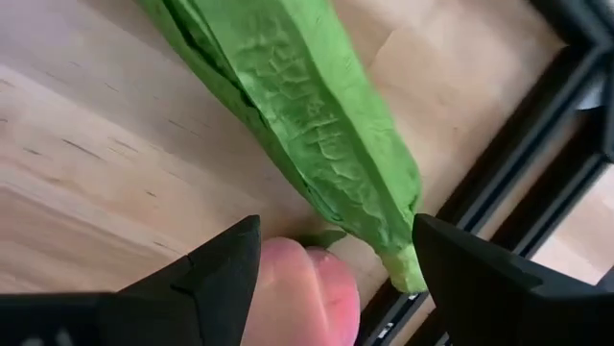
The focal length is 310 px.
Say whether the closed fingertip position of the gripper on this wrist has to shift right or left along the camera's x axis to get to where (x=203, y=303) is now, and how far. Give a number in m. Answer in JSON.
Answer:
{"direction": "left", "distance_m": 0.032}

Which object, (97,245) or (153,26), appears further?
(97,245)

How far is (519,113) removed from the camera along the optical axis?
201 mm

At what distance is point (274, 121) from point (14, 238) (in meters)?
0.160

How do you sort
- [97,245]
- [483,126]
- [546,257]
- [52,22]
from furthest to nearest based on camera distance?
[546,257] → [483,126] → [97,245] → [52,22]

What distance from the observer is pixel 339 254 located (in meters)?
0.205

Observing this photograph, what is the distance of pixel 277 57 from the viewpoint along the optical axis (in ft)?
0.371

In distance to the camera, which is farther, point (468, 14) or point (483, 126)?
point (483, 126)

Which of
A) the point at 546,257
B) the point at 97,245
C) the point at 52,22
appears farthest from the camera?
the point at 546,257

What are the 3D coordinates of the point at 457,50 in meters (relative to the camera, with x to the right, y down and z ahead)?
(0.084, -0.072, 0.180)

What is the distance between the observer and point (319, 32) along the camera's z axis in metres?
0.114

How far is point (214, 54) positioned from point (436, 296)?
0.367 ft

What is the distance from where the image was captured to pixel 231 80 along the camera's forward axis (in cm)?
11.9

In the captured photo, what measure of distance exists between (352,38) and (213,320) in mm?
150

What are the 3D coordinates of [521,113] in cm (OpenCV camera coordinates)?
(13.7, -3.9, 20.2)

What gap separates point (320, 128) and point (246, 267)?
62 mm

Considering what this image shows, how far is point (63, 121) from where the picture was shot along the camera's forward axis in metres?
0.152

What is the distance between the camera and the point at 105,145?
0.159m

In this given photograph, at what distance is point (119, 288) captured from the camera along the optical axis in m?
0.182

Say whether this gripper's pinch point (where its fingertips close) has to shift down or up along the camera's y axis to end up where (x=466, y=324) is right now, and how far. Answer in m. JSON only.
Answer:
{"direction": "down", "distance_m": 0.019}

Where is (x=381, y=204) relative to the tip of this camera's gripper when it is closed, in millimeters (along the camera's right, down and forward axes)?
(19, -5, 23)

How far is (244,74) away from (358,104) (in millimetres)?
45

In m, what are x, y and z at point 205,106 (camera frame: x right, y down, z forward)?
(-0.056, -0.035, 0.162)

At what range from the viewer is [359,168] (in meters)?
0.128

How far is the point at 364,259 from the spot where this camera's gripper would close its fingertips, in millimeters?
111

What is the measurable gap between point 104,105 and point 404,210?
153 millimetres

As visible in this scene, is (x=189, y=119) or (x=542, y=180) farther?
(x=542, y=180)
